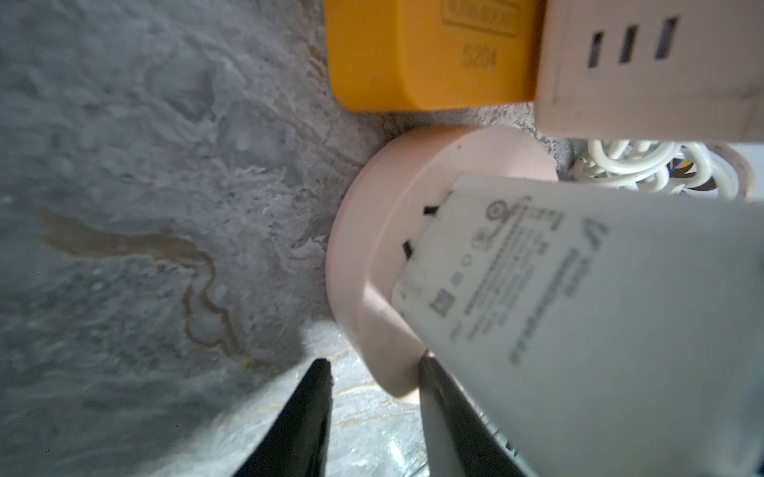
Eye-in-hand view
Give the depth of the cream USB block near column 653, row 62 relative to the camera. (in cm) 6.2
Vertically, in the tool's frame, how far is it from the tool tip's line to the cream USB block near column 653, row 62? (in cm) Count up as positive. 9.2
Check whether the cream USB block near column 653, row 62 lies right of the TCP. Return a boolean. true
